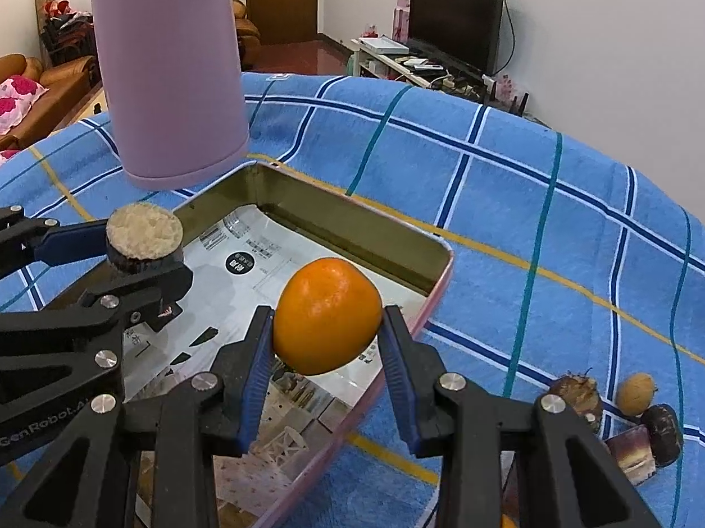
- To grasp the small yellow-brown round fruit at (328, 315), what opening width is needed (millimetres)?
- 38 mm
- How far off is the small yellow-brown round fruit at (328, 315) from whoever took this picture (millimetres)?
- 100 mm
